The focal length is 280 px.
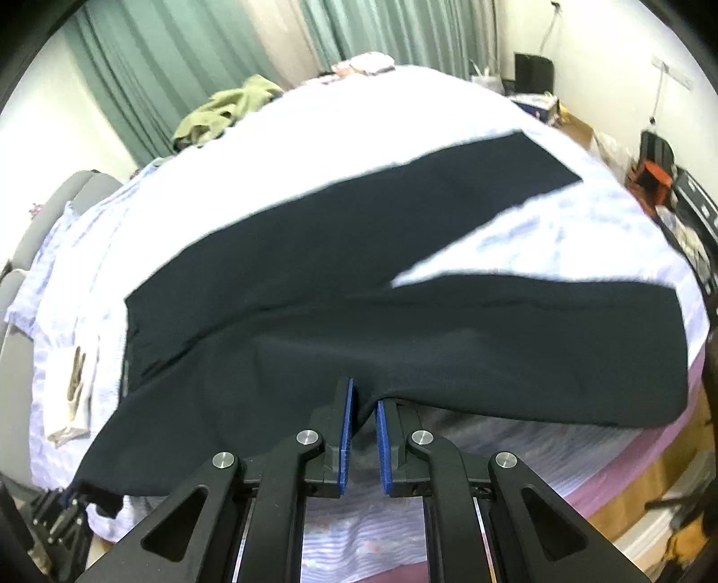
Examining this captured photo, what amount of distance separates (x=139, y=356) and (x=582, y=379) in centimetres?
61.2

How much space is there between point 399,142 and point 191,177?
24.41 inches

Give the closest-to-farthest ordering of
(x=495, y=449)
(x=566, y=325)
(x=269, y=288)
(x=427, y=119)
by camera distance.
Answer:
1. (x=495, y=449)
2. (x=566, y=325)
3. (x=269, y=288)
4. (x=427, y=119)

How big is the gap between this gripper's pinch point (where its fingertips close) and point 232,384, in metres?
0.16

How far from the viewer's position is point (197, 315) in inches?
13.61

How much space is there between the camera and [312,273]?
0.34 m

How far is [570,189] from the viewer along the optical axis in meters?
0.34

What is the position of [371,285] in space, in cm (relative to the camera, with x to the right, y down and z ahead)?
(1.0, -2.6, 31.0)

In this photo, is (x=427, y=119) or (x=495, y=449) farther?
(x=427, y=119)

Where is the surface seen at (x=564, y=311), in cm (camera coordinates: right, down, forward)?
(22.9, 0.3, 25.5)

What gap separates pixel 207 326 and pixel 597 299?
0.50 metres

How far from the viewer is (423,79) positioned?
30.04 inches

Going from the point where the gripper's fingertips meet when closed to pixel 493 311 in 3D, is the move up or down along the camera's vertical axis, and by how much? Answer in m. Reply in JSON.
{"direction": "up", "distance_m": 0.034}

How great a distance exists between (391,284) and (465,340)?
105 mm

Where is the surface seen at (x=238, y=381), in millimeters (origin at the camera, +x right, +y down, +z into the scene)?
(-111, 66, 226)

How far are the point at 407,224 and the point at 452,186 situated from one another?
4.37 inches

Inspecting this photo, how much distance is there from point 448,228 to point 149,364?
475mm

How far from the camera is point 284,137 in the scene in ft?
2.01

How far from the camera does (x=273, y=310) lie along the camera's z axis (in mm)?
314

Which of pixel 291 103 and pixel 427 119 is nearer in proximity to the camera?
pixel 427 119

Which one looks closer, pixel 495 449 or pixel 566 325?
pixel 495 449

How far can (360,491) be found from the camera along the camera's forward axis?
0.685 feet

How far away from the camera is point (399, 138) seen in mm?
487

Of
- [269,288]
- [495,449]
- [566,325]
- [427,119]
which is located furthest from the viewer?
[427,119]

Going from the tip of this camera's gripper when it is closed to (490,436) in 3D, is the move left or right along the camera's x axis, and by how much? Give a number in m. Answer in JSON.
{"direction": "right", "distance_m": 0.111}

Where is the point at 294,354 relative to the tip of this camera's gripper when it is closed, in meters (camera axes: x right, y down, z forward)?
(-0.060, 0.003, 0.102)

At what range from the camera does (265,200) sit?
1.498ft
